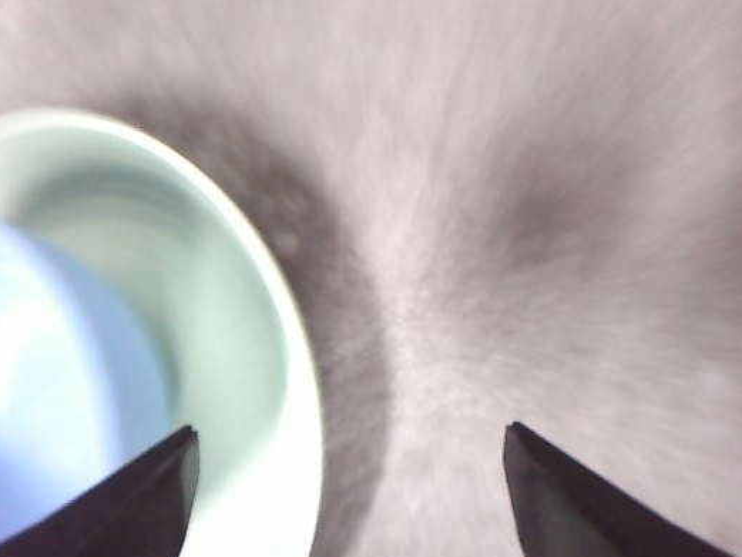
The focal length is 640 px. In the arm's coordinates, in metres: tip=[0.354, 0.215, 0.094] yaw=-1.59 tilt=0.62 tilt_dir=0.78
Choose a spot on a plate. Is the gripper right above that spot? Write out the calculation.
Plate: pixel (83, 180)
Where the gripper would land: (450, 410)
Offset right in the picture ≈ -0.130 m
Offset up in the picture ≈ 0.073 m
Picture right, in the arm's axes = (cos(yaw), sin(yaw)) = (cos(-1.59), sin(-1.59)) = (-0.019, -1.000)
Picture up, in the arm's axes = (-sin(yaw), cos(yaw)) = (1.000, -0.019)
Move = offset right · picture right + offset up · picture up = -0.130 · (-0.019, -1.000) + 0.073 · (1.000, -0.019) = (0.075, 0.129) m
New position = tip + move = (0.354, 0.215) + (0.075, 0.129) = (0.429, 0.344) m
Distance to move = √(0.075² + 0.129²) = 0.149 m
Lined up (within 0.02 m)? 0.149 ≥ 0.02, so no
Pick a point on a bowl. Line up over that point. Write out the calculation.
Bowl: pixel (26, 382)
Where the gripper would land: (450, 410)
Offset right in the picture ≈ -0.144 m
Offset up in the picture ≈ 0.001 m
Picture right, in the arm's axes = (cos(yaw), sin(yaw)) = (cos(-1.59), sin(-1.59)) = (-0.019, -1.000)
Picture up, in the arm's axes = (-sin(yaw), cos(yaw)) = (1.000, -0.019)
Move = offset right · picture right + offset up · picture up = -0.144 · (-0.019, -1.000) + 0.001 · (1.000, -0.019) = (0.004, 0.144) m
New position = tip + move = (0.354, 0.215) + (0.004, 0.144) = (0.358, 0.359) m
Distance to move = √(0.004² + 0.144²) = 0.144 m
Lined up before moving (within 0.02 m)? 0.144 ≥ 0.02, so no
